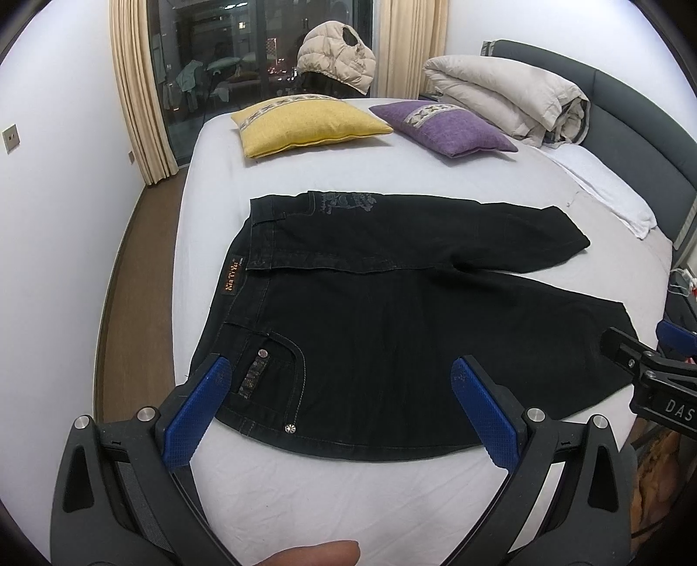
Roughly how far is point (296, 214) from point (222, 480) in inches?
15.94

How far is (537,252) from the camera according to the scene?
0.422 metres

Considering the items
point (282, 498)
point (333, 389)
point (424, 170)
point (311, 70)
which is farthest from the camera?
point (311, 70)

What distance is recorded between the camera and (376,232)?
16.99 inches

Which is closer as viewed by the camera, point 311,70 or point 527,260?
point 527,260

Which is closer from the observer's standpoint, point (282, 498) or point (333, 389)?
point (282, 498)

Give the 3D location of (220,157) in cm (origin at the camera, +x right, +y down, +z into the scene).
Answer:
(-35.6, -36.7, 66.7)

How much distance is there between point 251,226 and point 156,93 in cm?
190.0

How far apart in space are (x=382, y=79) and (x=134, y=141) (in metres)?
2.073

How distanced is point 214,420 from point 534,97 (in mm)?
1588

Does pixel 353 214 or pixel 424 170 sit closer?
pixel 353 214

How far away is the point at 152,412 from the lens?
0.206 feet

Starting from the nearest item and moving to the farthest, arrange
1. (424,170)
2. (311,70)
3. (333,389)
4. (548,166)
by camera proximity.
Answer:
(333,389) < (424,170) < (548,166) < (311,70)

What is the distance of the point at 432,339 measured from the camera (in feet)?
1.007

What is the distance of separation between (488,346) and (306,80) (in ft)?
7.051

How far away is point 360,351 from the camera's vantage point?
29.6 cm

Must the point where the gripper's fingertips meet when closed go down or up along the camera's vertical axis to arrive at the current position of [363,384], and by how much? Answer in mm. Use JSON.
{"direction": "down", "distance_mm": 72}

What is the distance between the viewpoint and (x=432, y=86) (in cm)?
191.9

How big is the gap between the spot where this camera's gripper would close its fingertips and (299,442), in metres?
0.160

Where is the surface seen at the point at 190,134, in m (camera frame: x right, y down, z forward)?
(-1.569, -1.534, 2.148)

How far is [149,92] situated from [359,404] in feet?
7.264

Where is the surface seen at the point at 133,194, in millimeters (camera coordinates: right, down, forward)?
(-1491, -634, 1421)

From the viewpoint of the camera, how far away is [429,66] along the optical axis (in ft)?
4.182

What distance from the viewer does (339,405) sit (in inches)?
10.03

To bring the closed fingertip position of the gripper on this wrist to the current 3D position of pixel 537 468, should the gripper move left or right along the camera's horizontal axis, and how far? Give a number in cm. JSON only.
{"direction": "right", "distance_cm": 4.9}

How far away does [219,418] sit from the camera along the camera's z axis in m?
0.235

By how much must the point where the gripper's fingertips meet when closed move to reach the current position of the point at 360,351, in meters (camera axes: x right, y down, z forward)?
(0.021, 0.041, 0.166)
